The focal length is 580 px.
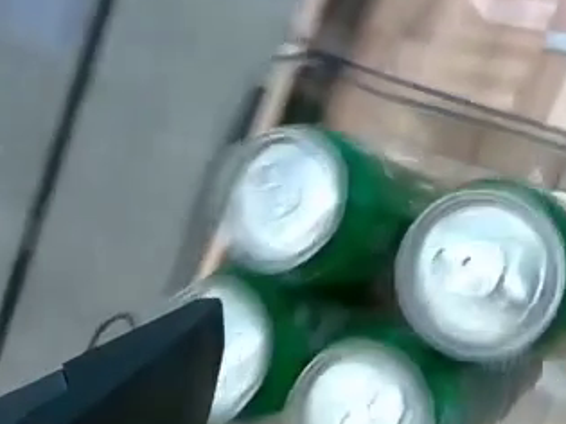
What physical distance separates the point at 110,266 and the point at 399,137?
4.819ft

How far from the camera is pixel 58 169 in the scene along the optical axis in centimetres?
183.8

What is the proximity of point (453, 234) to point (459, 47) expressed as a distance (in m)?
0.173

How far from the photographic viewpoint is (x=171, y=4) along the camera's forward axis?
1.656 m

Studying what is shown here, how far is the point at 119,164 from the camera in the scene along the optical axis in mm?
1706

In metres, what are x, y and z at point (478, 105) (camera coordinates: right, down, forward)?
(0.108, -0.059, 0.310)

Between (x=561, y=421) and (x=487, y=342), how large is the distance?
0.133 m

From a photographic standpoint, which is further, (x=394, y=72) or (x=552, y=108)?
(x=394, y=72)

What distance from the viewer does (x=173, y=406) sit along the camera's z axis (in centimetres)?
8.7

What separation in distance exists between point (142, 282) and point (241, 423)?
143.4 cm

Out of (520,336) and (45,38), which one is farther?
(45,38)

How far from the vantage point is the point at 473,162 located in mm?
308

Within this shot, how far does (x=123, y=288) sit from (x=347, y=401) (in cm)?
152.9

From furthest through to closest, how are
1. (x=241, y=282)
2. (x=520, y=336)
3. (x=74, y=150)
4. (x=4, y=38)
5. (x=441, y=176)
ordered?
(x=4, y=38), (x=74, y=150), (x=441, y=176), (x=241, y=282), (x=520, y=336)

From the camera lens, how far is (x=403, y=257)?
193 mm

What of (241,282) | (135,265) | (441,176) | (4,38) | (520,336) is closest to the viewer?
(520,336)

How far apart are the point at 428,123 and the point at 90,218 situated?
5.100ft

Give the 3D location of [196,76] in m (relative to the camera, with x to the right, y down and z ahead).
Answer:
(-0.218, -0.355, 1.581)

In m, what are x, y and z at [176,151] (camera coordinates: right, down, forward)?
(-0.272, -0.158, 1.596)

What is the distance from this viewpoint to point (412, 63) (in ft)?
1.094

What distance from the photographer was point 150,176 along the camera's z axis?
163.9 cm

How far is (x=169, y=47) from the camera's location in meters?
1.642

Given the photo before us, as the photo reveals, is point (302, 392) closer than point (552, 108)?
Yes
